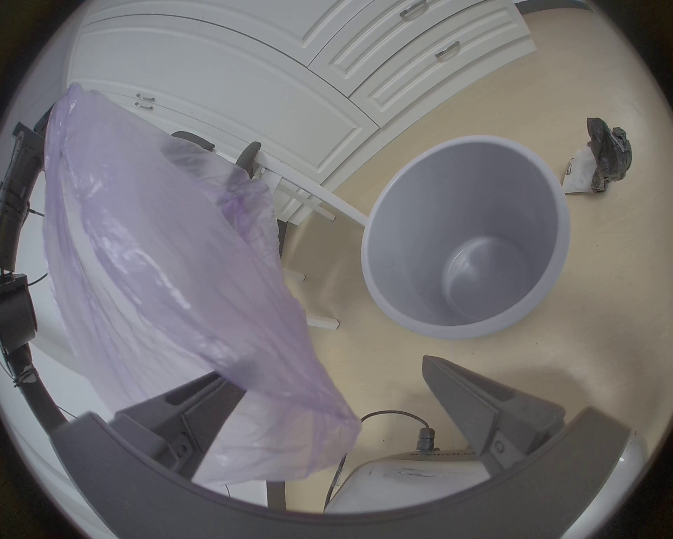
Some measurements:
Question: how far away is point (405,314) from the camera in this shot
A rough figure will do.
Answer: 17 centimetres

Question: Can you tell how much farther the camera is from point (297,232) than from point (434,303)? A rough figure will do.
Answer: 89 centimetres

Question: Point (426,141): more than 22 centimetres from the lens or not?
Answer: yes

Question: What distance is point (417,215) from the camera at? A rough figure will do.
Answer: 27 centimetres

Question: How much distance separates the camera from point (480,131)? A rough figure will do.
Answer: 35 centimetres

